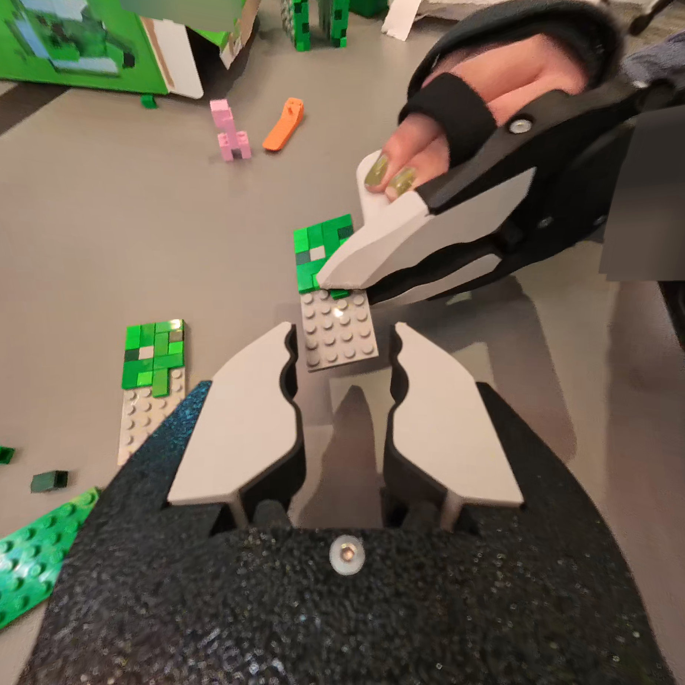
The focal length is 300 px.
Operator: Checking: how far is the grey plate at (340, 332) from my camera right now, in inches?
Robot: Estimated at 5.3 inches.
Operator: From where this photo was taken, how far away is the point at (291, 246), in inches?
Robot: Its depth is about 8.9 inches.
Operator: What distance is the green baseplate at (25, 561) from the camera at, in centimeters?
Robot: Maybe 12.8 centimeters.
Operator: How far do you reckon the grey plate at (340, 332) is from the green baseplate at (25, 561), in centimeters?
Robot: Approximately 16.9 centimeters.
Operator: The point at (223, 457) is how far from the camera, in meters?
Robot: Close to 0.069 meters.
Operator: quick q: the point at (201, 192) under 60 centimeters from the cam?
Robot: Yes
